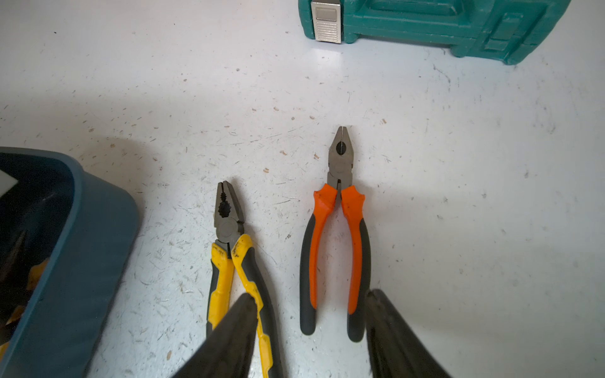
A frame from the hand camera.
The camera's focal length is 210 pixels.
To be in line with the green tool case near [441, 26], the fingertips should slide 12.4 cm right.
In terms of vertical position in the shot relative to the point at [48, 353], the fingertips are further up.
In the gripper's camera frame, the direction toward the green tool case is up.
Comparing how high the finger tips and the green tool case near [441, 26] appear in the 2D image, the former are lower.
